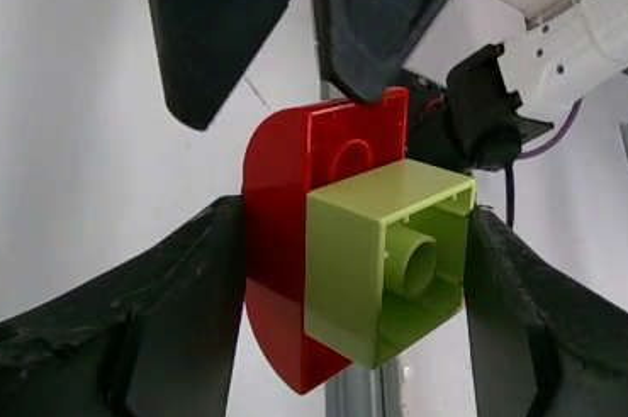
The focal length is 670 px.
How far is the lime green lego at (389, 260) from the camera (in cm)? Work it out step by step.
True size ≈ 4.0 cm
Opposite edges: (387, 360), (391, 165)
Apparent size = √((391 − 387)² + (360 − 165)²) = 195 px
Depth = focal length × true size / apparent size = 670 × 4.0 / 195 = 13.7 cm
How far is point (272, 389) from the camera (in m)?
0.449
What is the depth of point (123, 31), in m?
0.498
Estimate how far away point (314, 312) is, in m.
0.136
